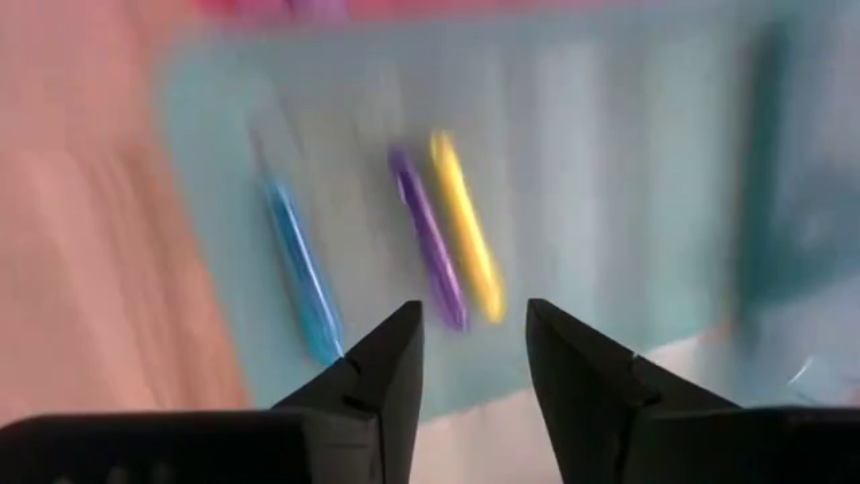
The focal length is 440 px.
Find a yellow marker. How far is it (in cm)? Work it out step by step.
Position in the image: (481, 269)
Endpoints: (432, 134), (500, 320)
Size in pixels = √((500 - 432)² + (320 - 134)²) = 198 px
Physical size ≈ 9.5 cm
Distance from the camera = focal length × physical size / size in pixels = 440 × 9.5 / 198 = 21.1 cm
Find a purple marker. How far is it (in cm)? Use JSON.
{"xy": [413, 194], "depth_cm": 18.7}
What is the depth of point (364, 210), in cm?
18.3
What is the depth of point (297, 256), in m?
0.180
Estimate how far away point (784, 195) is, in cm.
22.1
